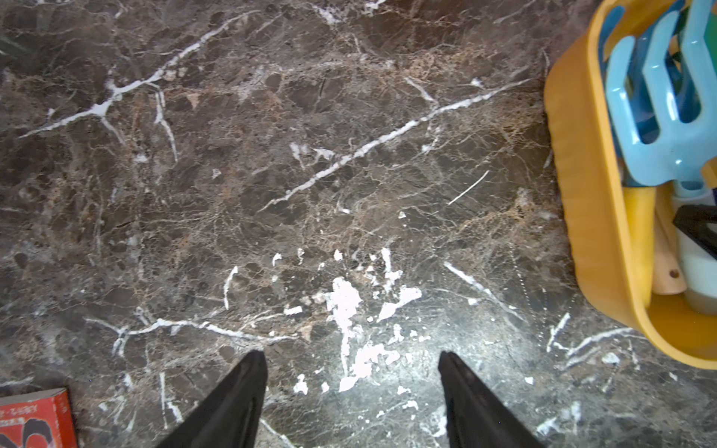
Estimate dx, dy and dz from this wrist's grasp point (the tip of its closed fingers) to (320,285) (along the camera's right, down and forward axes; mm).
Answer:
(-29, 6, 149)

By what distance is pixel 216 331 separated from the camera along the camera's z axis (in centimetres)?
25.3

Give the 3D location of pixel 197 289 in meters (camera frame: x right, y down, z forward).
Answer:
(-0.155, 0.063, 0.255)

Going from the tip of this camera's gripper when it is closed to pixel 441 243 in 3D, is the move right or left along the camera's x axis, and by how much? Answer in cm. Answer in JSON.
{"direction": "right", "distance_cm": 8.5}

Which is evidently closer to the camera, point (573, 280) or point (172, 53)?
point (573, 280)

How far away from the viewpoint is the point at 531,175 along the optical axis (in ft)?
0.746

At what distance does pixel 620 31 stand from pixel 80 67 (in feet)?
1.588

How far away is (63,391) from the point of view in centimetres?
26.1

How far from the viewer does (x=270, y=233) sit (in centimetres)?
24.8

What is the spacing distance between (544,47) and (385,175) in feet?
0.583

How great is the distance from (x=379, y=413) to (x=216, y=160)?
0.282 meters

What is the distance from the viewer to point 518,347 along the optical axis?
0.752 feet

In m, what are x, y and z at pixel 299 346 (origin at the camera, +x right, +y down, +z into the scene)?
(-0.050, 0.113, 0.246)

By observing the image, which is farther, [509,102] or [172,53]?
[172,53]

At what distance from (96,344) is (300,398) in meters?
0.225

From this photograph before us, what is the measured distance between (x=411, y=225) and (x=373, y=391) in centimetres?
15.4

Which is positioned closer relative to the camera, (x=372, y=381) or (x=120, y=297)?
(x=372, y=381)

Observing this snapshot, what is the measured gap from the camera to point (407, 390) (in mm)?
238

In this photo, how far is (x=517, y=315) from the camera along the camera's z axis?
22.9cm

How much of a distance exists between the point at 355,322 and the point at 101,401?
283 millimetres

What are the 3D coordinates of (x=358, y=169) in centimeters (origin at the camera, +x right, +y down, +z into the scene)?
(0.7, -4.8, 24.1)

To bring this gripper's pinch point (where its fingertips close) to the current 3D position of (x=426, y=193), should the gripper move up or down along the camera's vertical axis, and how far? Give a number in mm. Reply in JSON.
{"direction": "up", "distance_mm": 76}

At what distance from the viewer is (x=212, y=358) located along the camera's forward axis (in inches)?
9.99

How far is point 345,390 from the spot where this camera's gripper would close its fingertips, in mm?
179

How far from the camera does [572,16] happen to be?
0.224m
